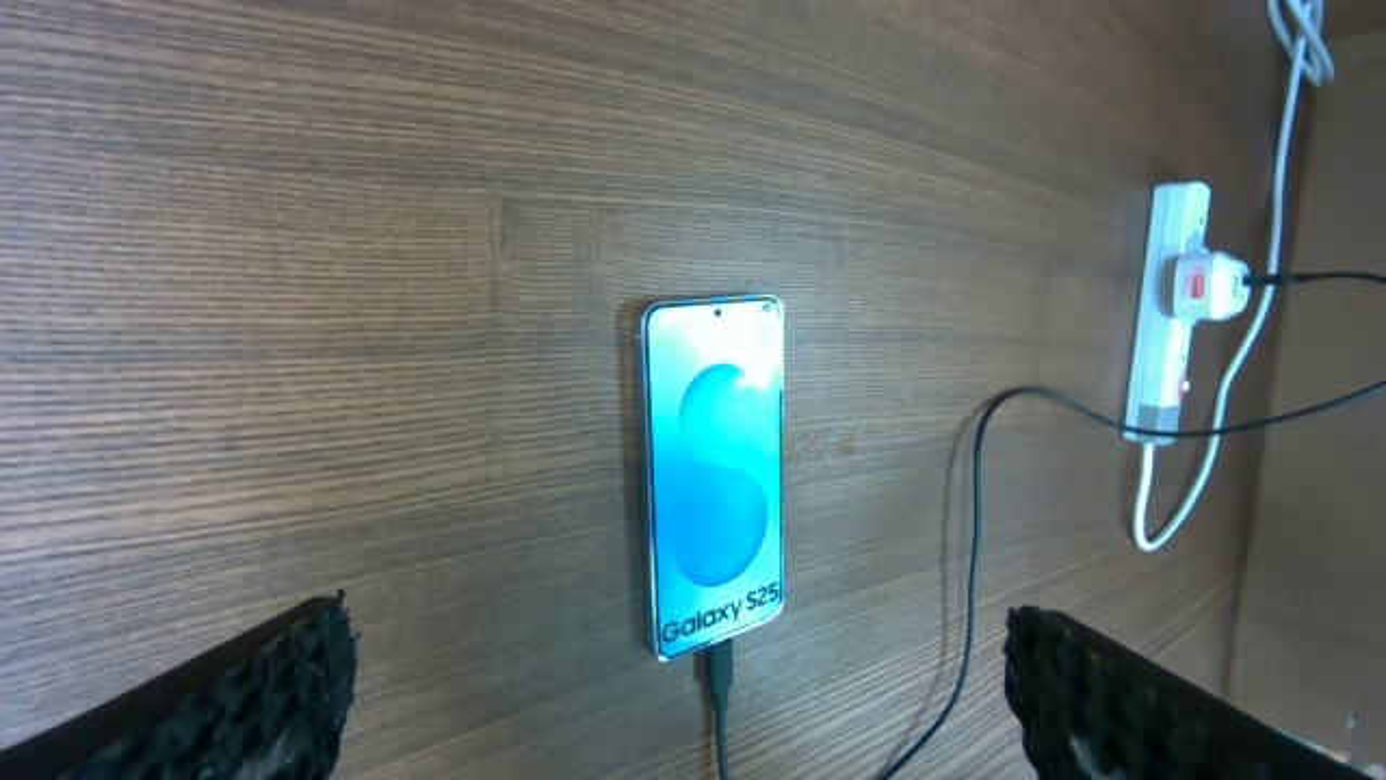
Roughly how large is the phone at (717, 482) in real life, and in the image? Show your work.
Physical size: about 14.4 cm
Edges: (709, 299), (725, 637)
Apparent size = sqrt((725 - 709)^2 + (637 - 299)^2) = 338 px
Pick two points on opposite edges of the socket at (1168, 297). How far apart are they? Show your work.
Physical size: about 18.9 cm
Edges: (1152, 428), (1183, 183)
Apparent size = sqrt((1183 - 1152)^2 + (428 - 183)^2) = 247 px
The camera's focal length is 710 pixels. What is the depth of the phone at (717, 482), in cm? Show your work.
Distance = focal length * physical size / apparent size = 710 * 14.4 / 338 = 30.2 cm
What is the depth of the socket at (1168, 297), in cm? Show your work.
Distance = focal length * physical size / apparent size = 710 * 18.9 / 247 = 54.3 cm
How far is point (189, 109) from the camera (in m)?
0.18
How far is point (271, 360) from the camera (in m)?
0.20
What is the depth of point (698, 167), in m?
0.28
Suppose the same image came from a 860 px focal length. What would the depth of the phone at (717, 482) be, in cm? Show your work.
Distance = focal length * physical size / apparent size = 860 * 14.4 / 338 = 36.6 cm
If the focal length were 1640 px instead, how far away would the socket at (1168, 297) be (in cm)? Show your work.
Distance = focal length * physical size / apparent size = 1640 * 18.9 / 247 = 125.5 cm
